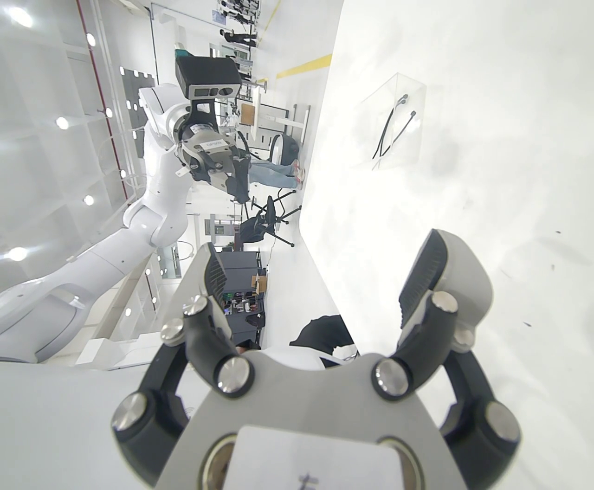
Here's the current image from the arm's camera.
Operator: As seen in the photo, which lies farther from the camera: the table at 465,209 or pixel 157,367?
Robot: the table at 465,209
